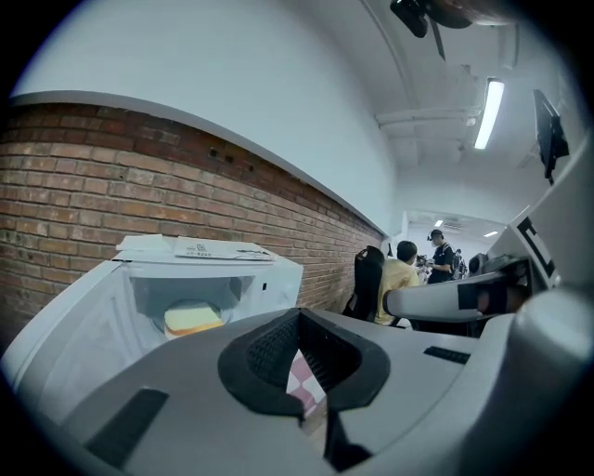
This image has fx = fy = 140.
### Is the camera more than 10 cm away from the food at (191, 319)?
yes

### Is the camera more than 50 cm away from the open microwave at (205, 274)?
no

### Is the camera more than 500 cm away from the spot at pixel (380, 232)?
no

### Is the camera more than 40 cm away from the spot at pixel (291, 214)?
yes

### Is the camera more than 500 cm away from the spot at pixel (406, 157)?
no

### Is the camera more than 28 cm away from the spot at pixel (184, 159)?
yes

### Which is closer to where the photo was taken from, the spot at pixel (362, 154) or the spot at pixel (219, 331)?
the spot at pixel (219, 331)

